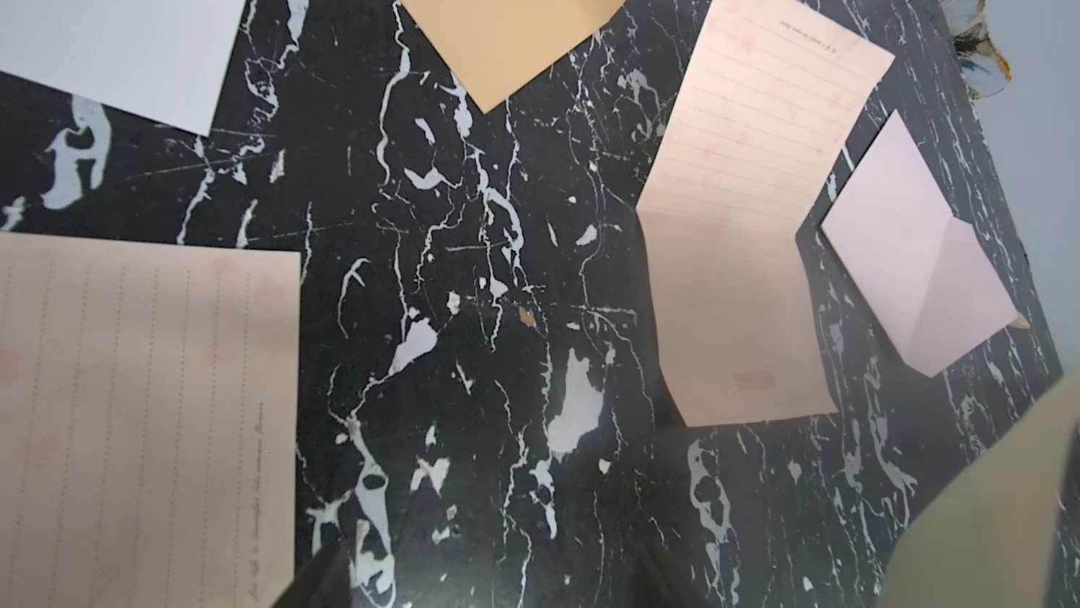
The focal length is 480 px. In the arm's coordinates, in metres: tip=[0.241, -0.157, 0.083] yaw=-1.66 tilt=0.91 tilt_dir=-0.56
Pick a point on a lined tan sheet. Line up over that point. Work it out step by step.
Lined tan sheet: at (780, 79)
Spot straight below the gripper: (382, 525)
Error right in the picture ≈ 0.170 m
Error up in the picture ≈ 0.187 m
Picture right, in the arm's axes = (cos(yaw), sin(yaw)) = (cos(-1.66), sin(-1.66)) = (-0.089, -0.996)
Picture up, in the arm's axes = (-sin(yaw), cos(yaw)) = (0.996, -0.089)
Move = error right × picture right + error up × picture up = 0.170 × (-0.089, -0.996) + 0.187 × (0.996, -0.089) = (0.171, -0.186) m
Target = tip + move = (0.241, -0.157) + (0.171, -0.186) = (0.412, -0.343) m
Distance to move = √(0.171² + (-0.186)²) = 0.253 m
Lined up to begin with (within 0.02 m)? 0.253 ≥ 0.02, so no
